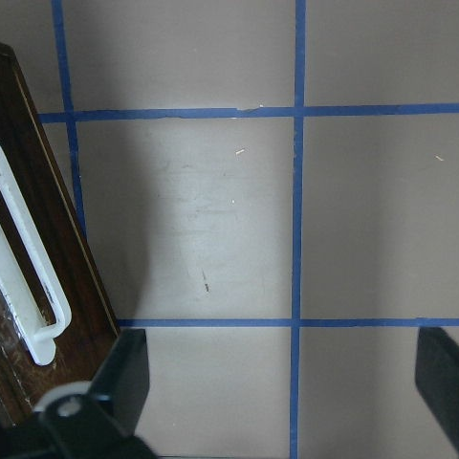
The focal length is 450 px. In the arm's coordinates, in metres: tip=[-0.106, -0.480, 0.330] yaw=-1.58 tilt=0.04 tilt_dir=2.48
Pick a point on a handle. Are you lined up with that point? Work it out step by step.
Handle: at (27, 230)
Where the gripper would land: (273, 192)
Error right in the image ≈ -0.180 m
Error up in the image ≈ 0.000 m
Image right, in the arm's axes = (cos(yaw), sin(yaw)) = (cos(-1.58), sin(-1.58)) = (-0.009, -1.000)
Image up, in the arm's axes = (-sin(yaw), cos(yaw)) = (1.000, -0.009)
Move = error right · image right + error up · image up = -0.180 · (-0.009, -1.000) + 0.000 · (1.000, -0.009) = (0.002, 0.180) m
Goal = tip + move = (-0.106, -0.480) + (0.002, 0.180) = (-0.104, -0.300) m
Length of the move = √(0.002² + 0.180²) = 0.180 m
Lined up (within 0.02 m)? 0.180 ≥ 0.02, so no
